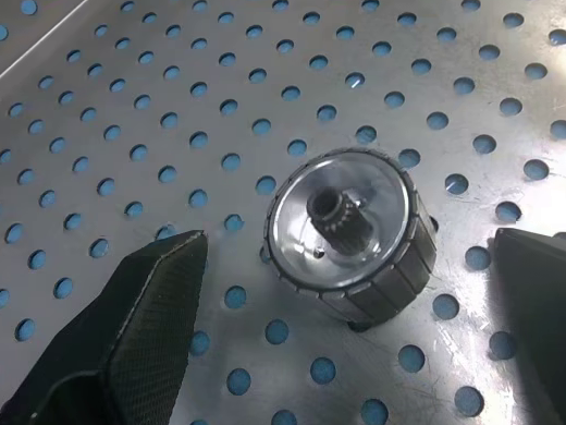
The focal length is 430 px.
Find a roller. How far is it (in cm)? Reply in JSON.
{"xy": [351, 235], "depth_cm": 8.4}
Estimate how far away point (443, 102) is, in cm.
12.8
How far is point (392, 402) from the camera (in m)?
0.10
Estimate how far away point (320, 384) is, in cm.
10.0
